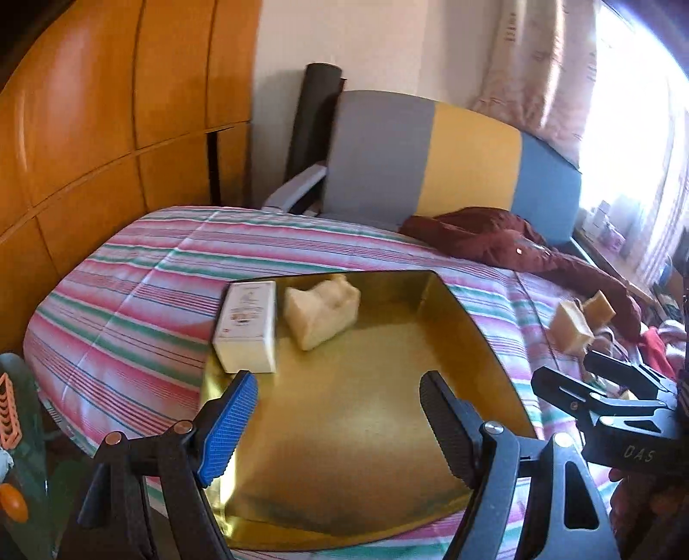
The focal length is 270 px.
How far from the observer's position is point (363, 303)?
0.35 metres

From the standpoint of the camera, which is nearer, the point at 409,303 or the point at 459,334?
the point at 459,334

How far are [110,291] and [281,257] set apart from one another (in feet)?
1.02

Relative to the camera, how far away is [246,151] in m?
1.15

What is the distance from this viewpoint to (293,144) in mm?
980

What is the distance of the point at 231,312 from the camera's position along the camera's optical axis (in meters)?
0.25

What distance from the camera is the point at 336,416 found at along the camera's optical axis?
233 mm

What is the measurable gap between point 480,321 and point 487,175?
77.7 cm

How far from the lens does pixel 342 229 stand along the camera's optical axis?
508mm

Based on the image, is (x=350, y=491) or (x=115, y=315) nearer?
(x=350, y=491)

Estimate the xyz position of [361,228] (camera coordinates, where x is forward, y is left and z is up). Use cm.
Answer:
(51.8, -4.7, 14.5)

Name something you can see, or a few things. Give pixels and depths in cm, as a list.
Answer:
- striped cover (129, 276): 35.4 cm
- gold tray (388, 366): 28.0 cm
- pale crumpled pouch (321, 310): 27.5 cm
- white box (248, 325): 24.0 cm

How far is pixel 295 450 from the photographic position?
204mm

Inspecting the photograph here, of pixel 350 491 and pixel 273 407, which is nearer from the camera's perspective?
pixel 350 491

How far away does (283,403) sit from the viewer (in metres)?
0.24

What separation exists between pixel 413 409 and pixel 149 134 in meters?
0.96

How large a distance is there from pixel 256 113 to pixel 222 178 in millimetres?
437

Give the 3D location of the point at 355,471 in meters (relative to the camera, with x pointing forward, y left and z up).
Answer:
(0.194, -0.014, -0.146)
